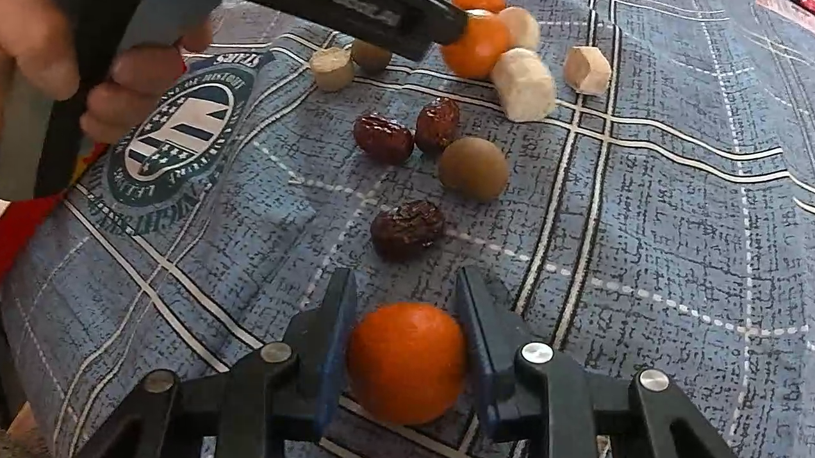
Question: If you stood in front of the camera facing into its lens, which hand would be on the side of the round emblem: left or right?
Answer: right

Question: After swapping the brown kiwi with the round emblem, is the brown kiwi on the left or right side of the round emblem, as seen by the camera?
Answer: left

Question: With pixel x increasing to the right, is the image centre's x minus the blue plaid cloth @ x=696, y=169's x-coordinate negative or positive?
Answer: negative

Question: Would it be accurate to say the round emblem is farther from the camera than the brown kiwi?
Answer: yes

